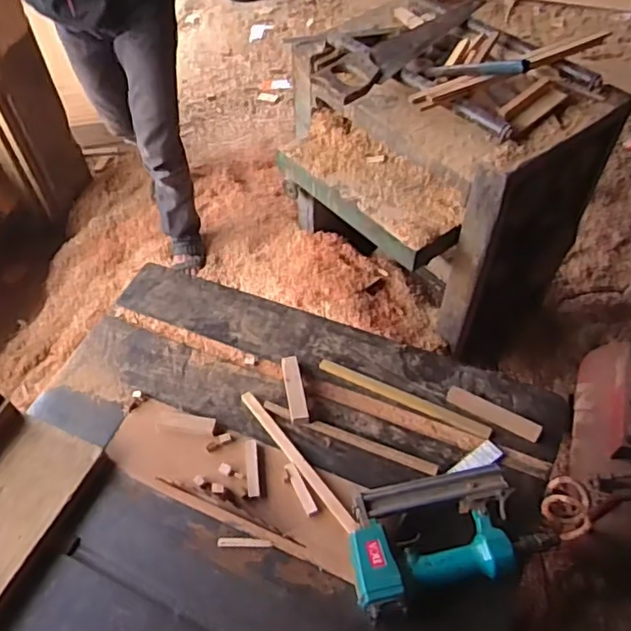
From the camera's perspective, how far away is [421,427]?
36.13 inches

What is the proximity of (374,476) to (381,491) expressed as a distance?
0.172 ft

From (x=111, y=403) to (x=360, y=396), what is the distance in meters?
0.410

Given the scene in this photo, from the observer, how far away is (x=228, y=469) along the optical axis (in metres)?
0.867

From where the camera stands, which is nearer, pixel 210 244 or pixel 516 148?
pixel 516 148

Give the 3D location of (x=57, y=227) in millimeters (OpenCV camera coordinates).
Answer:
(-1008, -339, 2298)

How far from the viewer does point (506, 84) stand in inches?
55.85

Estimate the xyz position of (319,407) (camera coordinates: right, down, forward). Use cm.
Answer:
(0.5, 14.5, 93.0)

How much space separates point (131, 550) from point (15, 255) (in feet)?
5.560

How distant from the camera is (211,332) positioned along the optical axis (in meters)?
1.052

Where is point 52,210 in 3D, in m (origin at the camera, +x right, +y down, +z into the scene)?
(-1.009, -0.402, 2.267)

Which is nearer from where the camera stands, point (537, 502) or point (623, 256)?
point (537, 502)

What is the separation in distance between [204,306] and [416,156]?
1.984 ft

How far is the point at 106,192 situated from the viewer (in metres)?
2.403

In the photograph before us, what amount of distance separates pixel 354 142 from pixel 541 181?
0.464 meters

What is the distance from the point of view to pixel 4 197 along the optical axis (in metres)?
2.254

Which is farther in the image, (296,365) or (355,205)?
(355,205)

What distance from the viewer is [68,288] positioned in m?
2.081

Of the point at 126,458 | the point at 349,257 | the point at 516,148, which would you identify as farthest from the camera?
the point at 349,257

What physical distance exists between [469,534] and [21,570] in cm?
62.1

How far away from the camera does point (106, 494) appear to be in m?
0.860

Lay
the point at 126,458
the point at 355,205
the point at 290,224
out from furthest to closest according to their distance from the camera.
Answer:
the point at 290,224
the point at 355,205
the point at 126,458

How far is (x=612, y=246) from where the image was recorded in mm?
2200
